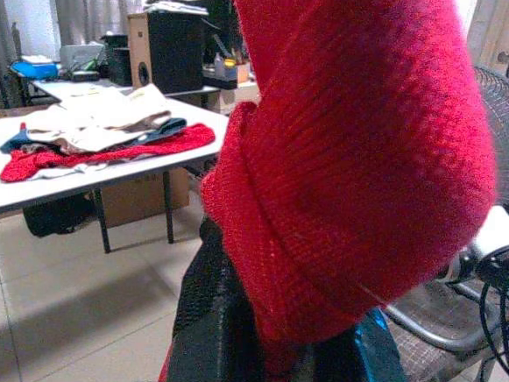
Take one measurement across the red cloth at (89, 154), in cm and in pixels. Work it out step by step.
Actual span ~ 48.6 cm
Endpoints: (5, 167), (213, 136)
Span in the image = sqrt((213 - 5)**2 + (167 - 136)**2) = 210 px
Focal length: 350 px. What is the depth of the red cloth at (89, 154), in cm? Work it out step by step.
Depth = focal length * actual span / span in the image = 350 * 48.6 / 210 = 81.0 cm
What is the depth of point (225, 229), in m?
0.061
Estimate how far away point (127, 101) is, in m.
0.959
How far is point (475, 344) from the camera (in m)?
0.738
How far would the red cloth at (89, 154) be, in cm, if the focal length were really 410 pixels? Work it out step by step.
Depth = focal length * actual span / span in the image = 410 * 48.6 / 210 = 94.9 cm
